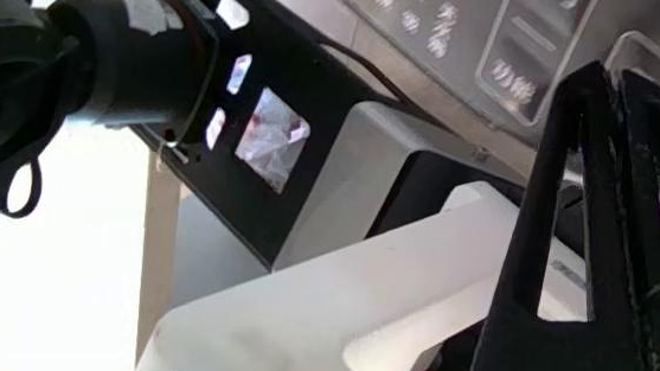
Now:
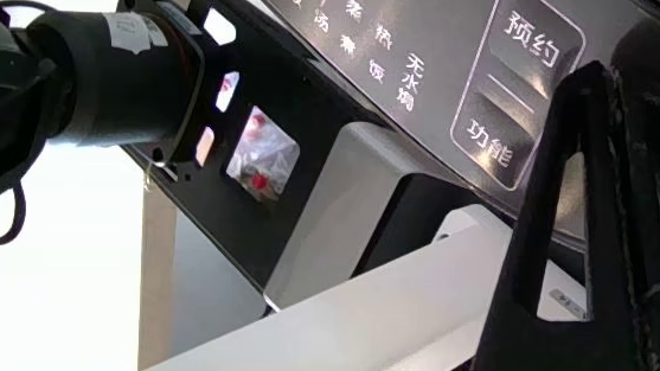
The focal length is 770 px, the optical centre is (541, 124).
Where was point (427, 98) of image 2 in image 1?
[457, 44]
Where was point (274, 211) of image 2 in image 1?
[282, 190]
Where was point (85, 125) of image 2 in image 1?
[103, 102]
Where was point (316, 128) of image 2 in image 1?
[326, 108]
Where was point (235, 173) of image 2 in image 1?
[243, 156]
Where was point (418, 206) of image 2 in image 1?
[425, 182]
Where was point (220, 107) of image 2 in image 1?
[232, 89]
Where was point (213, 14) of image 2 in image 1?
out of view
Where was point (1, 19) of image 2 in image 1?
out of view
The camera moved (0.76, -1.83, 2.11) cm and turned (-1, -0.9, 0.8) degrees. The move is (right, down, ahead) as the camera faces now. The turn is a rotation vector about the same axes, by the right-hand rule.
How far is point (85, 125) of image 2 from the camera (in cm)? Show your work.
In image 1: (103, 102)
Lens distortion: small
Corrected for the turn = (103, 102) rotated by (1, 0.9, -0.8) degrees = (118, 95)
Parallax in x = 118 - 85 = 33 px
Pixels from centre = 118 - 541 = -423 px
Depth = (focal length * move right - pixels from centre * move ahead) / parallax = (770 * 0.76 - (-423) * 2.11) / 33 = (585.2 - (-892.53)) / 33 = 1477.73 / 33 = 44.8 cm
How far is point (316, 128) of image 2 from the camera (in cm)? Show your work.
In image 1: (326, 108)
Lens distortion: small
Corrected for the turn = (326, 108) rotated by (1, 0.9, -0.8) degrees = (339, 98)
Parallax in y = 98 - 128 = -30 px
Pixels from centre = 98 - 124 = -26 px
Depth = (focal length * move down - pixels from centre * move ahead) / parallax = (770 * (-1.83) - (-26) * 2.11) / (-30) = (-1409.1 - (-54.86)) / (-30) = -1354.24 / (-30) = 45.1 cm
